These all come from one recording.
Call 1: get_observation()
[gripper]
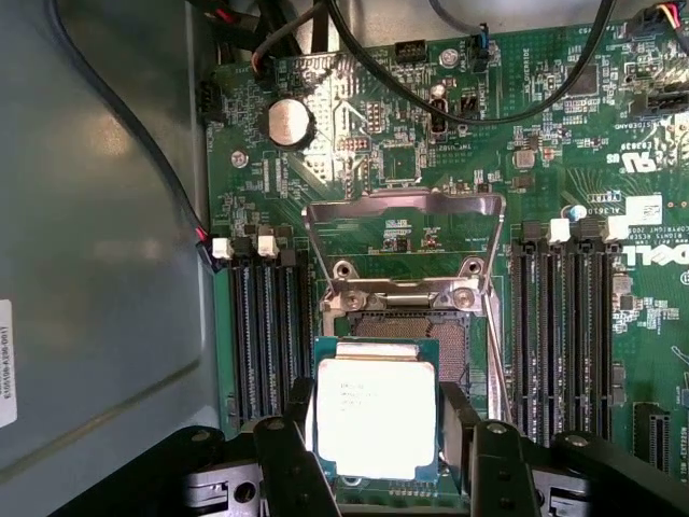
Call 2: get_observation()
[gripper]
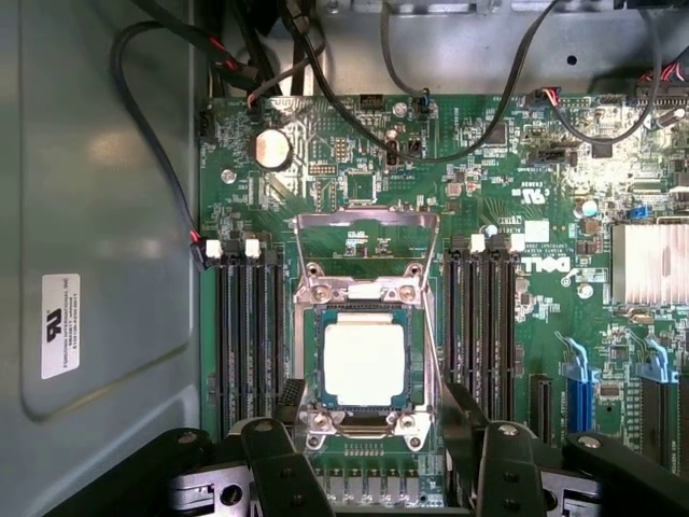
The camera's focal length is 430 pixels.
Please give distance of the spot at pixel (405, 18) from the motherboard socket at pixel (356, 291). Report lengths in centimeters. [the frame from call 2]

The distance is about 16 cm.

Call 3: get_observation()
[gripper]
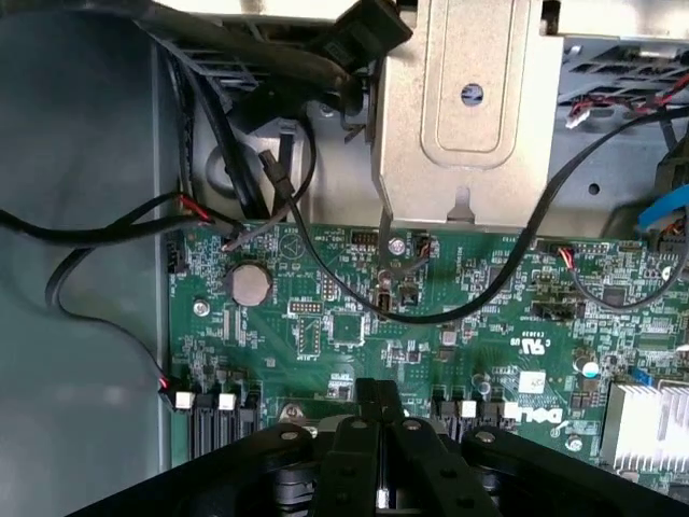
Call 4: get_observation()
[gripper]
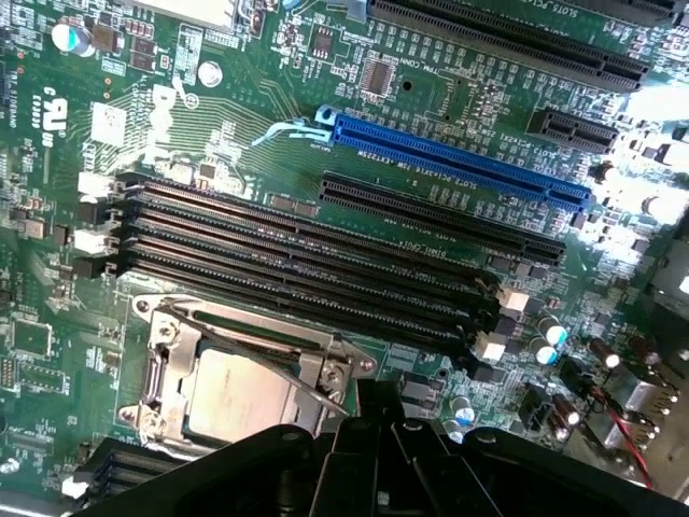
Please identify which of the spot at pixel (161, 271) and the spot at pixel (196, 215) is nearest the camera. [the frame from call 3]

The spot at pixel (196, 215) is closer to the camera.

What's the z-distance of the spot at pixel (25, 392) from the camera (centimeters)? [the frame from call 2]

Approximately 11 cm.

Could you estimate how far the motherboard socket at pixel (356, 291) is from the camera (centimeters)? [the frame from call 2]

It's 23 cm away.

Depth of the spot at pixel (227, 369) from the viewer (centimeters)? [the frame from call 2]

Close to 23 cm.

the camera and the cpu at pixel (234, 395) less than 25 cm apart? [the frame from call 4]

Yes

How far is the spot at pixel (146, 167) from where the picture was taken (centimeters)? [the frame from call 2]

The spot at pixel (146, 167) sits about 18 cm away.

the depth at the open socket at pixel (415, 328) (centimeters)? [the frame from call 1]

Somewhere near 18 cm.

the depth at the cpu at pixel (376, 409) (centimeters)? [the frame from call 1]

Depth: 14 cm.

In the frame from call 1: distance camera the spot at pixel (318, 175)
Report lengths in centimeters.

I'd estimate 19 cm.

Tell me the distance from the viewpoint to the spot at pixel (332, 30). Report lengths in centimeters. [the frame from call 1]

I'd estimate 20 cm.

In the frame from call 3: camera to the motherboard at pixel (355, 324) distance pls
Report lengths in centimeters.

The motherboard at pixel (355, 324) sits about 21 cm away.

